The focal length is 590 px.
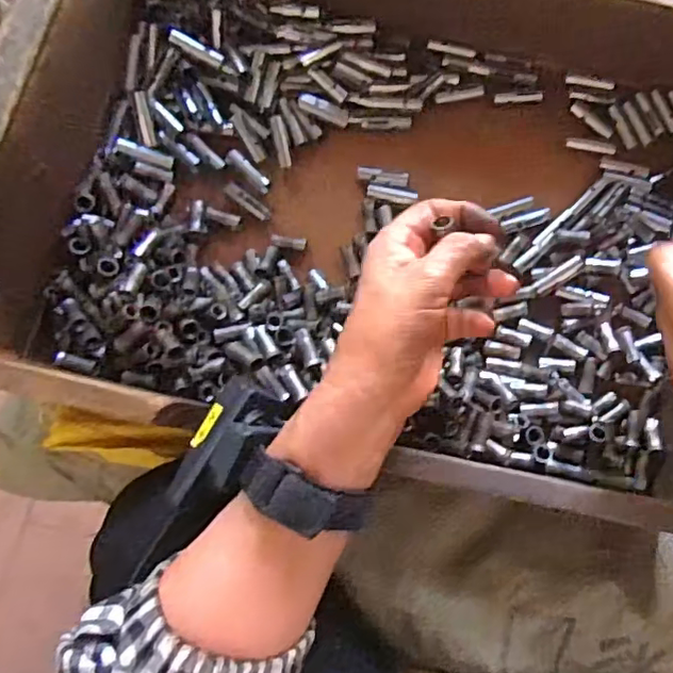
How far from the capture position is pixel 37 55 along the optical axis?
36.9 cm

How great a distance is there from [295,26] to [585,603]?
0.448 m

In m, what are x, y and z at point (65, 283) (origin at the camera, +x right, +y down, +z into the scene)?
(-0.173, -0.037, 0.431)

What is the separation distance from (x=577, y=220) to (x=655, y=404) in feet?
0.453

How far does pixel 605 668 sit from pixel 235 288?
0.352 meters

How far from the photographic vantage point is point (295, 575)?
0.303 metres

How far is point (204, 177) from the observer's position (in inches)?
17.89

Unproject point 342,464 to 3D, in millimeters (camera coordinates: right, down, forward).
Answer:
(6, 63, 302)

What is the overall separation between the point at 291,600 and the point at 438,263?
0.589ft

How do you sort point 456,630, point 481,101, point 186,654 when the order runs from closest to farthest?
1. point 186,654
2. point 456,630
3. point 481,101

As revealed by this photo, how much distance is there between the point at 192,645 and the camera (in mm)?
294

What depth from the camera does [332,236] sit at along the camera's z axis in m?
0.444

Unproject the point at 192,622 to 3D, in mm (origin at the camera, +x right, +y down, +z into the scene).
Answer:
(-62, 130, 295)

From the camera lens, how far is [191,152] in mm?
453

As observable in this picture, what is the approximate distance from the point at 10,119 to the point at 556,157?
1.138 feet

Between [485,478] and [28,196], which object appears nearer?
[485,478]

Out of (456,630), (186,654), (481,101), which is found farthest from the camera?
(481,101)

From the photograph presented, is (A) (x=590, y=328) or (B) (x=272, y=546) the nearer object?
(B) (x=272, y=546)

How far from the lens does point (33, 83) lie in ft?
1.227

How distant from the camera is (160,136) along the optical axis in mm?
453

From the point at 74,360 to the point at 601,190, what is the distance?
0.375 meters

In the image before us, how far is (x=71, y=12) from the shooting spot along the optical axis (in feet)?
1.259

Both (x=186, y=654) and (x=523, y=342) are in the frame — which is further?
(x=523, y=342)
